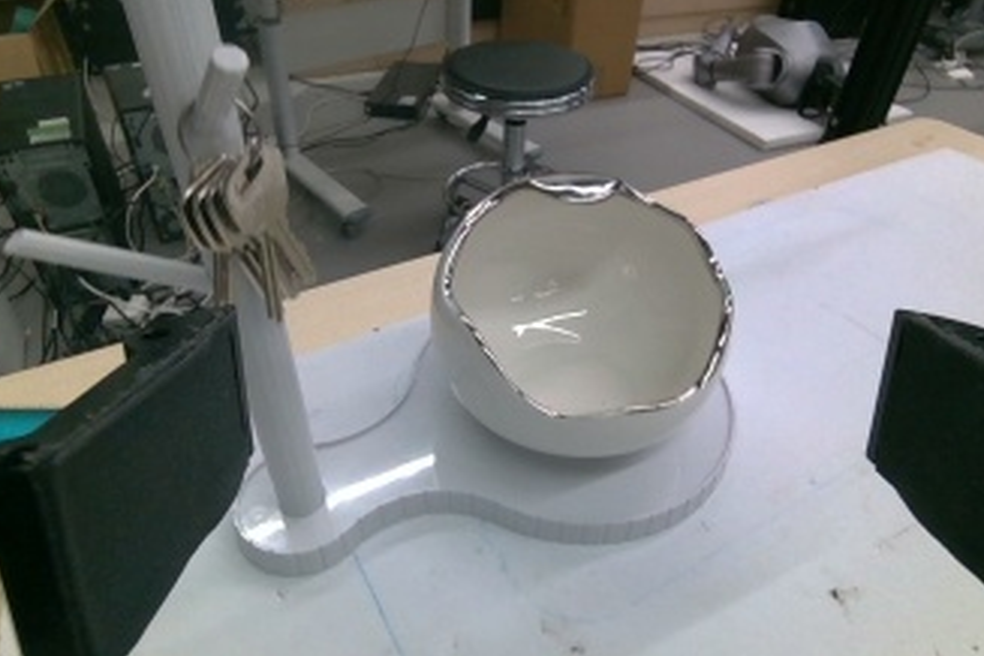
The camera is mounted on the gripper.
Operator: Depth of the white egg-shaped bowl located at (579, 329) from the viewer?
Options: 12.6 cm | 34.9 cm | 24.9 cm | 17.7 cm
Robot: 34.9 cm
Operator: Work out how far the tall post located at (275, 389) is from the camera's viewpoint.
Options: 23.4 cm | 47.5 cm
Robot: 23.4 cm
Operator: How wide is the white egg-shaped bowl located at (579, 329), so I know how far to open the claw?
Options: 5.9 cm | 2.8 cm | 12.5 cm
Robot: 12.5 cm
